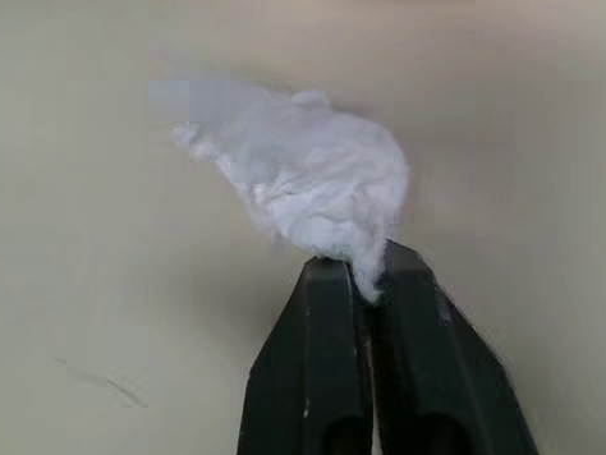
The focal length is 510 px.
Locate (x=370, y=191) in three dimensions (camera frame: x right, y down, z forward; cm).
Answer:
(1.2, -0.7, 9.0)

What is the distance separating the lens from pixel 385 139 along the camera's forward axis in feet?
0.32

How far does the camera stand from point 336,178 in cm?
9.2

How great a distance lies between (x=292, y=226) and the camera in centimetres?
9.0

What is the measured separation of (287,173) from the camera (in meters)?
0.10

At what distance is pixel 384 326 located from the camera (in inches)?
2.79

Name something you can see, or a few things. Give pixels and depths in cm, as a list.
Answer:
- crumpled white paper wad [312,173]: 9.4 cm

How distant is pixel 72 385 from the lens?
117mm

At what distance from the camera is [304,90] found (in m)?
0.12

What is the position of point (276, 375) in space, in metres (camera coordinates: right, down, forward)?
(-0.003, 0.019, 0.065)

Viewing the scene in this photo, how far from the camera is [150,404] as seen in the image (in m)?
0.11
